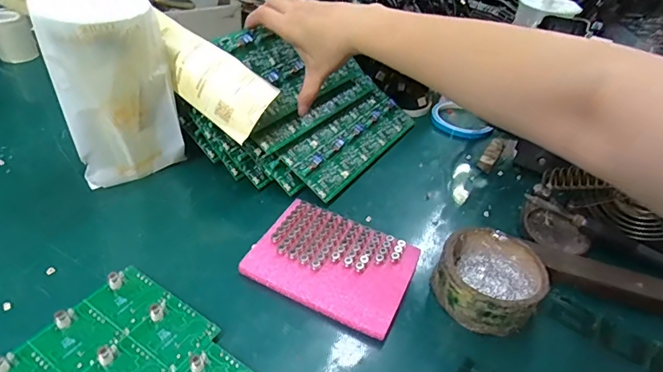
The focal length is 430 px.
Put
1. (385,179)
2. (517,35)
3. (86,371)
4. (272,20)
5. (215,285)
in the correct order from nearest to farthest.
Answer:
(86,371) < (517,35) < (215,285) < (272,20) < (385,179)

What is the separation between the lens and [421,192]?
0.524 m

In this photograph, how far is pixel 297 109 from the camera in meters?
0.504

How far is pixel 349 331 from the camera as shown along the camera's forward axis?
1.201 feet

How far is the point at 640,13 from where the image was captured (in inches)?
41.66

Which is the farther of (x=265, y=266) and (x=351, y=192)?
(x=351, y=192)

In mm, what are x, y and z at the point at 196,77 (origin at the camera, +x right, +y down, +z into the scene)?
(-137, -110, 434)

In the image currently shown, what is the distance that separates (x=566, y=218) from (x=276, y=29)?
0.381 m

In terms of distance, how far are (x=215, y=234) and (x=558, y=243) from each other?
0.359m

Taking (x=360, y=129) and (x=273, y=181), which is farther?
(x=360, y=129)

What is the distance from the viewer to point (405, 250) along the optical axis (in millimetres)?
428

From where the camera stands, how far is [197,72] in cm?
43.5

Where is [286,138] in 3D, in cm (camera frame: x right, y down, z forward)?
(-5.1, -5.4, 48.6)

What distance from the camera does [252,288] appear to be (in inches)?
15.28

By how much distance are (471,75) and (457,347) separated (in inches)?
9.09

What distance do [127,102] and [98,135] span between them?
4.5cm

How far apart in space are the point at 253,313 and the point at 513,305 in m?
0.215

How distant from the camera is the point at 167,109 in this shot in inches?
17.85

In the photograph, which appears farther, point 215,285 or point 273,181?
point 273,181

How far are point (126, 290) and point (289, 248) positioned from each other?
145mm

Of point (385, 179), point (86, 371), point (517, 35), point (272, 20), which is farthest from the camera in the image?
point (385, 179)

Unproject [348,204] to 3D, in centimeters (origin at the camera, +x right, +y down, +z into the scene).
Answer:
(1.8, 2.1, 48.9)

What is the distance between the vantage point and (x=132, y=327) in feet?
1.103
